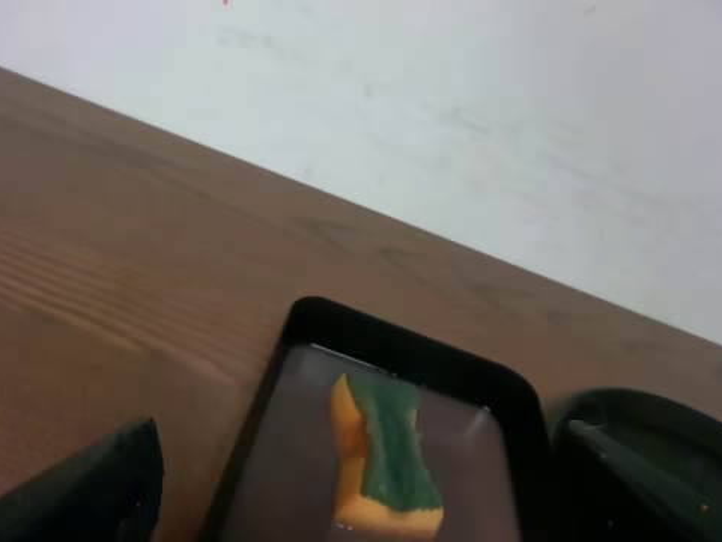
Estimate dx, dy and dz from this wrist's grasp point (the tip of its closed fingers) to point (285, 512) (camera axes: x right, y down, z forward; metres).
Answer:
(-0.038, 0.092, 0.158)

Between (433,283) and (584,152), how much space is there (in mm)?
244

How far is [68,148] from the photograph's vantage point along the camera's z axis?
1.569 ft

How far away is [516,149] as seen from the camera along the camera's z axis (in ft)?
1.883

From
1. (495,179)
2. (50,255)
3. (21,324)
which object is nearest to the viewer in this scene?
(21,324)

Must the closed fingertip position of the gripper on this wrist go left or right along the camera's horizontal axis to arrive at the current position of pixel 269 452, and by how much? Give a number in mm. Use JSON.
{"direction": "left", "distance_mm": 51}

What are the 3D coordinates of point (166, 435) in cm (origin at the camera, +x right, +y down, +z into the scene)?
(-10.7, 9.1, 26.7)

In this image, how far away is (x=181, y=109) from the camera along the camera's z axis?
0.579 meters

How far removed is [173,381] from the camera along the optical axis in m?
0.299

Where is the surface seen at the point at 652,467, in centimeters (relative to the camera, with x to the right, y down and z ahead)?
(4.4, 3.0, 7.3)

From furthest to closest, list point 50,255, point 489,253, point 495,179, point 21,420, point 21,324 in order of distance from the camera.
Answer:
point 489,253 → point 495,179 → point 50,255 → point 21,324 → point 21,420

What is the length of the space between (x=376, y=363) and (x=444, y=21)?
36.8 centimetres

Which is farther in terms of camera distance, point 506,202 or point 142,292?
point 506,202

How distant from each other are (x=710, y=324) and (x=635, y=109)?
34.4 centimetres

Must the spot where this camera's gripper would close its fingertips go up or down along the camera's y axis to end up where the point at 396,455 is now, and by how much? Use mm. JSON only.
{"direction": "down", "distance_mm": 68}

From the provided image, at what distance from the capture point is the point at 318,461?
0.940ft

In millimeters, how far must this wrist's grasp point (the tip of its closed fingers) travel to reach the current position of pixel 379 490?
173

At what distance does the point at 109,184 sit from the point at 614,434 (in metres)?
0.499

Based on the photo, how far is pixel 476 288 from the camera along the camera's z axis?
545 millimetres

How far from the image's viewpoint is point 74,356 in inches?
11.32

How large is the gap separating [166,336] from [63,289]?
76 mm

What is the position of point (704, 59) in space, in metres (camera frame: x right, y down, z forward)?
(0.363, -0.224, 0.513)

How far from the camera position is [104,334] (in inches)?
12.12

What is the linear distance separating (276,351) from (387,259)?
0.776ft

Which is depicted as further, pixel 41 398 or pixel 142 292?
pixel 142 292

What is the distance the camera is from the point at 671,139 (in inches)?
21.86

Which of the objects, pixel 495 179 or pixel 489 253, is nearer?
pixel 495 179
